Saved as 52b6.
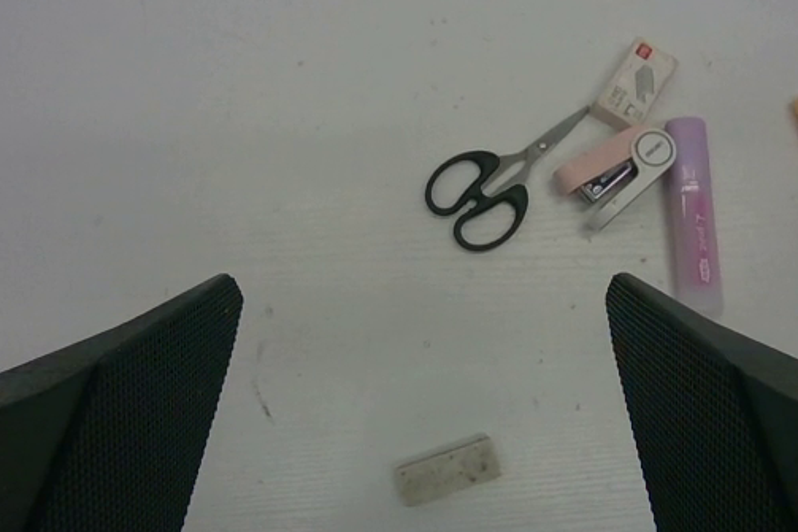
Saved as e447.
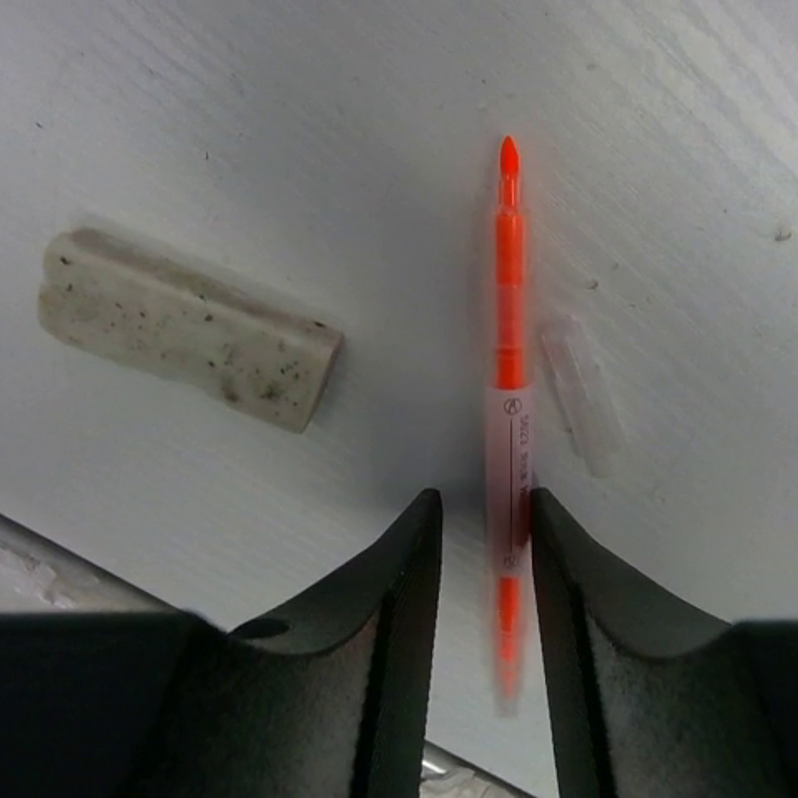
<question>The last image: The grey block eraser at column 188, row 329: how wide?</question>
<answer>Somewhere near 0.022 m.</answer>
